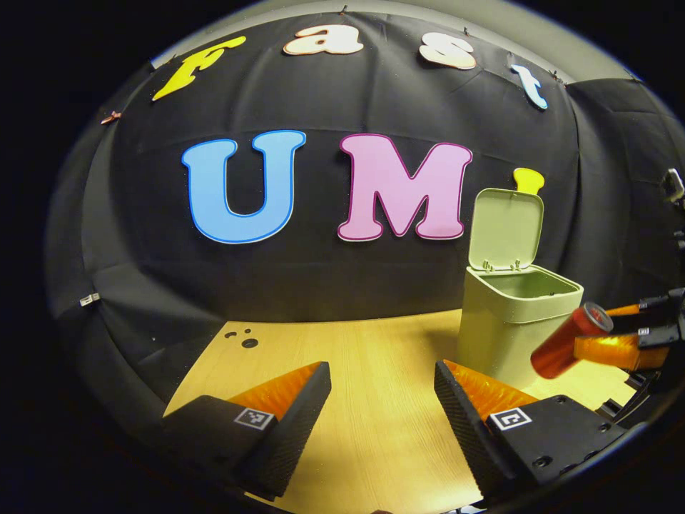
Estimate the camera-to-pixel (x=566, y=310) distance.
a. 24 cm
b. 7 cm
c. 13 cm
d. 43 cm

a

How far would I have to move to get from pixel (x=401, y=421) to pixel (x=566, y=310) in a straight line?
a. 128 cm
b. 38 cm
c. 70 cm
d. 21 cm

b

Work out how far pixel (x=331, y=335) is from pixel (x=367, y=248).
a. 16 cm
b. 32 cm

b

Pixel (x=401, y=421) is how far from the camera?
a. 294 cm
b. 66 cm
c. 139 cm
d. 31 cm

d

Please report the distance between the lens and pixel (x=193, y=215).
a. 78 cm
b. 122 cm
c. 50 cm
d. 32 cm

c

